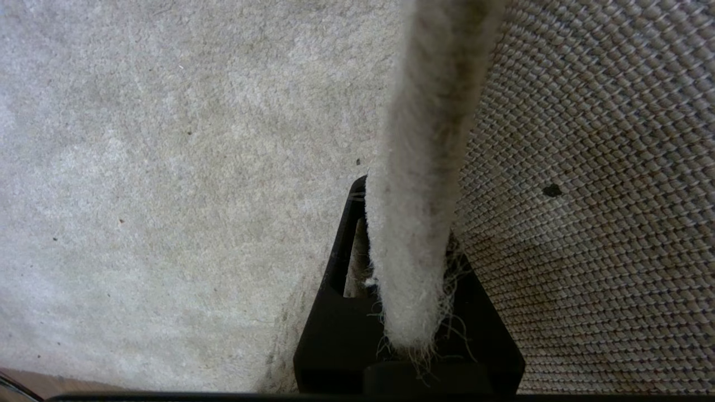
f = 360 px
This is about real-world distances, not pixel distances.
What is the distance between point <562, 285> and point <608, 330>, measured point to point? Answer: Approximately 22 millimeters.
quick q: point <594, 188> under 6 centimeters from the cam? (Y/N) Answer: N.
